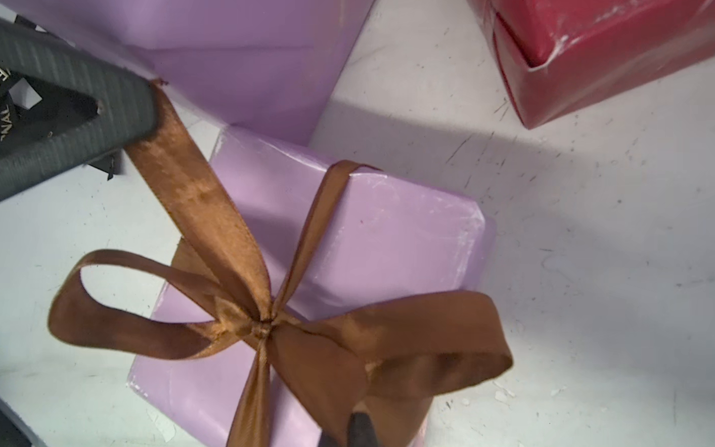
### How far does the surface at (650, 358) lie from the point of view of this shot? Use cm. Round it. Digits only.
17

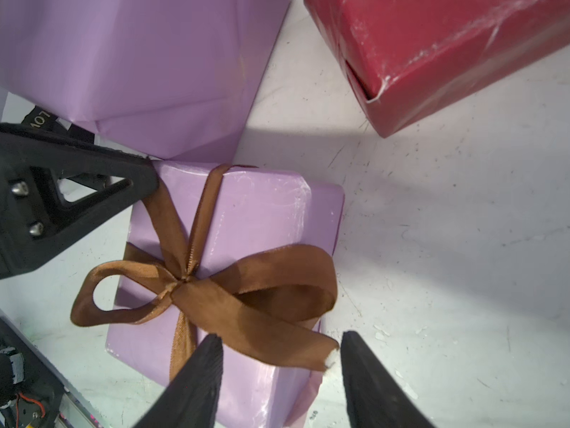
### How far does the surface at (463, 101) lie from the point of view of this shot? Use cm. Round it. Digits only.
17

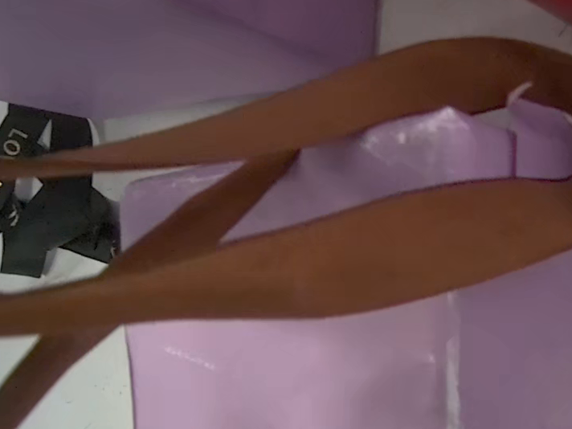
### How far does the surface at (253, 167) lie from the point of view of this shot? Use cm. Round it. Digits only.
14

